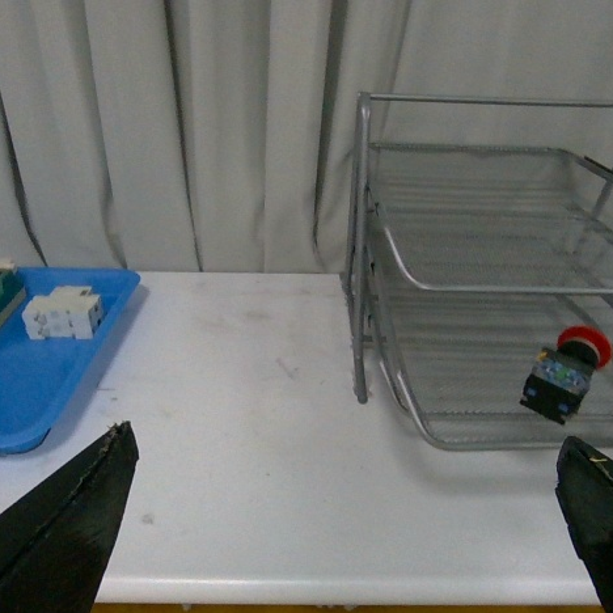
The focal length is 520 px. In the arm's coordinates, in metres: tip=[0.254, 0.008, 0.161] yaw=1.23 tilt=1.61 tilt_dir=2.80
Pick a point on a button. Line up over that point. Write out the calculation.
Button: pixel (565, 373)
Where the gripper would land: below the image
Offset right in the image ≈ 0.173 m
Offset up in the image ≈ 0.204 m
Image right, in the arm's axes = (cos(yaw), sin(yaw)) = (cos(1.23), sin(1.23)) = (0.334, 0.942)
Image up, in the arm's axes = (-sin(yaw), cos(yaw)) = (-0.942, 0.334)
Move = offset right · image right + offset up · image up = 0.173 · (0.334, 0.942) + 0.204 · (-0.942, 0.334) = (-0.134, 0.231) m
Goal = tip + move = (0.254, 0.008) + (-0.134, 0.231) = (0.120, 0.239) m
Distance to move = √((-0.134)² + 0.231²) = 0.267 m
Lined up before moving (within 0.02 m)? 0.267 ≥ 0.02, so no
